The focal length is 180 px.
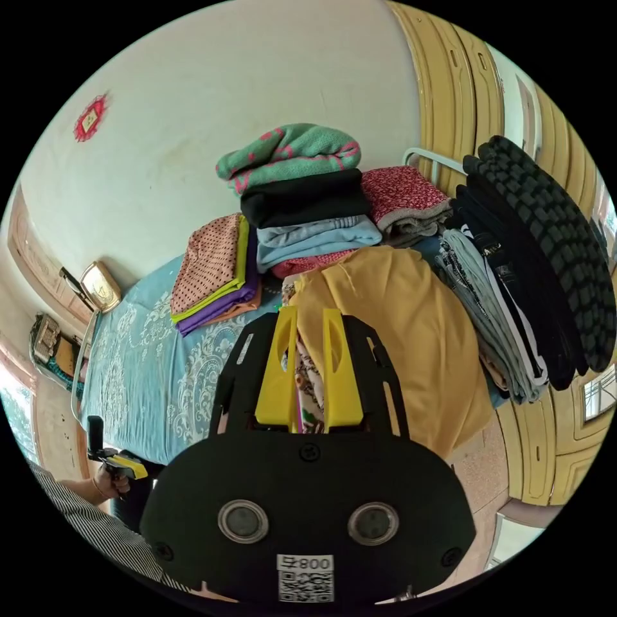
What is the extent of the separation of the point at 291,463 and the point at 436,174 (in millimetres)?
1046

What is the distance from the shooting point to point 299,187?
0.343 m

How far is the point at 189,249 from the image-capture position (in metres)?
0.581

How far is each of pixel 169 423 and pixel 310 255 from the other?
2.213ft

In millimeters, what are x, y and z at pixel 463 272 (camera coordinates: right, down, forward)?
(354, -97, 322)

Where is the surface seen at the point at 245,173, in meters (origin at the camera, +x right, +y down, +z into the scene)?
(-0.148, -0.315, 0.318)

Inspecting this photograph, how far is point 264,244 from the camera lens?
0.459 metres

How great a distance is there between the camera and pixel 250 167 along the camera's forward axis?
0.318 meters

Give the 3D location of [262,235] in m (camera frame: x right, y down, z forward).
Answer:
(-0.128, -0.207, 0.440)

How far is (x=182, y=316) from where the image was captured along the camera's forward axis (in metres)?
0.488

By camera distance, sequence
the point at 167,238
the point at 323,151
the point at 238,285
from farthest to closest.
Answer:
the point at 167,238 > the point at 238,285 > the point at 323,151

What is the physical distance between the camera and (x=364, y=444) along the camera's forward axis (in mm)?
46

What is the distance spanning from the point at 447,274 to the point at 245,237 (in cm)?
60.2

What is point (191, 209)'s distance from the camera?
73.7 cm

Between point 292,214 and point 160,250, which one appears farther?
point 160,250

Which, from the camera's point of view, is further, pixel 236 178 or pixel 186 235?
pixel 186 235

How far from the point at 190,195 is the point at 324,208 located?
79.8cm

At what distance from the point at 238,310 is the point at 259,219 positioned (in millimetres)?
276

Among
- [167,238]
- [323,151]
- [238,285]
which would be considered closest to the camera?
[323,151]

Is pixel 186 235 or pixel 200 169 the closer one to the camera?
pixel 200 169

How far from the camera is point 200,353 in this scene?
1.630ft

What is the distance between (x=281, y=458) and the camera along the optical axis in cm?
4.3

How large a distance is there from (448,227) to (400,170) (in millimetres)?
398
